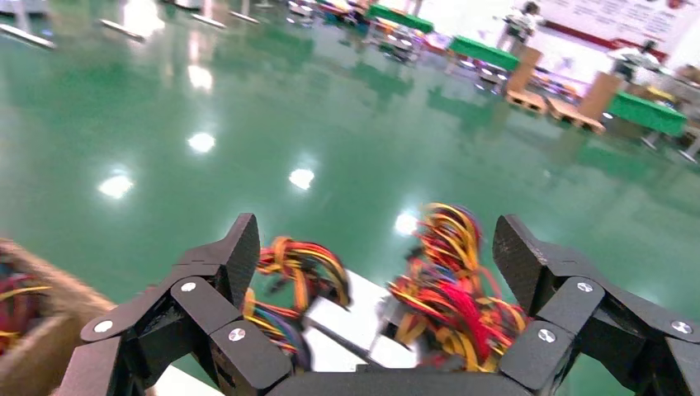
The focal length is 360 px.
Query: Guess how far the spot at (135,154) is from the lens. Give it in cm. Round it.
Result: Estimated at 190 centimeters.
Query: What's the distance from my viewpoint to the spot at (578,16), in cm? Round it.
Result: Close to 398 centimeters.
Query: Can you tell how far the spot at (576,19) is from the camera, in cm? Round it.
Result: Around 400 centimeters.
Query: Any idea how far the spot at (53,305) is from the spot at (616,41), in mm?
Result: Somewhere around 5179 millimeters.
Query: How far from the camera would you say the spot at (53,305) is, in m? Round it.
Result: The spot at (53,305) sits about 0.35 meters away.
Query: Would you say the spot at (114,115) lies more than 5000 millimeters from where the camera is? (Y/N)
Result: N.
